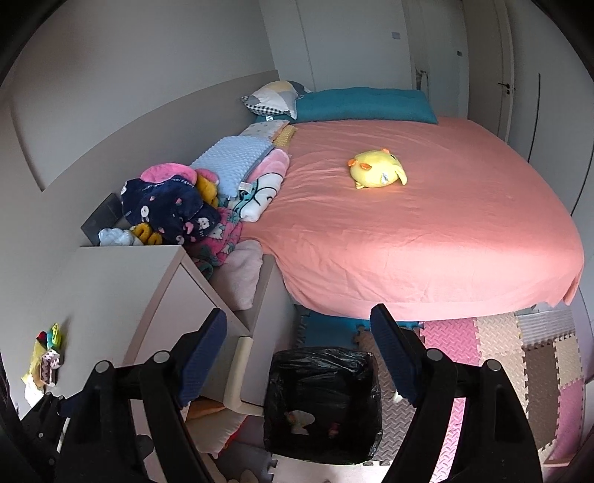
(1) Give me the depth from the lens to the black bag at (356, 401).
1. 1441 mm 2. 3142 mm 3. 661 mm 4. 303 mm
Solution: 3. 661 mm
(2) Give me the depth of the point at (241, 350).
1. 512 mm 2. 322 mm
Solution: 1. 512 mm
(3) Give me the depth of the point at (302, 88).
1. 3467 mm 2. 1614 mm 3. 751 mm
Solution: 2. 1614 mm
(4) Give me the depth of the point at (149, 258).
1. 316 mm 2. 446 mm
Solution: 1. 316 mm
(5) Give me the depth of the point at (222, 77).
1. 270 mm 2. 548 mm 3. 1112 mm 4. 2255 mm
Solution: 3. 1112 mm
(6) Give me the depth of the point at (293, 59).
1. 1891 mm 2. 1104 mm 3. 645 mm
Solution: 1. 1891 mm
